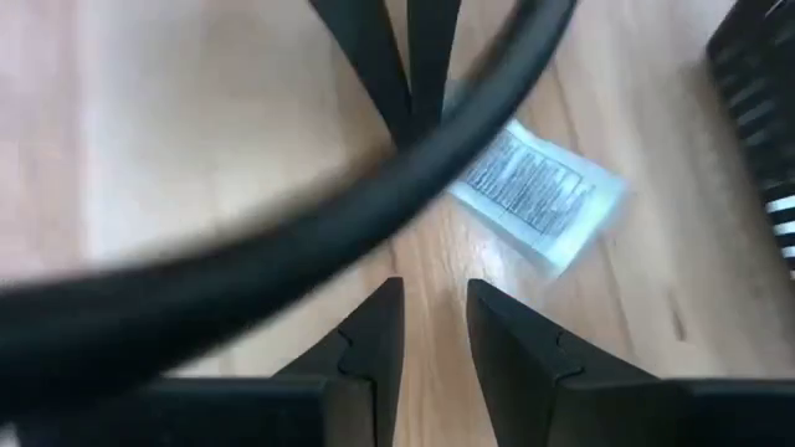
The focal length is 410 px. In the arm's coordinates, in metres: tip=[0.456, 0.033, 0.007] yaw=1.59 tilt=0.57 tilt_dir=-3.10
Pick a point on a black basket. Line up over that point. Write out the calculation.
Black basket: at (752, 44)
Spot straight below the gripper: (432, 296)
Error right in the image ~ 0.087 m
Error up in the image ~ 0.067 m
Image right, in the arm's axes = (cos(yaw), sin(yaw)) = (cos(1.59), sin(1.59)) = (-0.019, 1.000)
Image up, in the arm's axes = (-sin(yaw), cos(yaw)) = (-1.000, -0.019)
Move = error right * image right + error up * image up = 0.087 * (-0.019, 1.000) + 0.067 * (-1.000, -0.019) = (-0.069, 0.086) m
Target = tip + move = (0.456, 0.033) + (-0.069, 0.086) = (0.387, 0.119) m
Length of the move = sqrt((-0.069)**2 + 0.086**2) = 0.110 m
Lined up to begin with (within 0.02 m)? 0.110 >= 0.02, so no
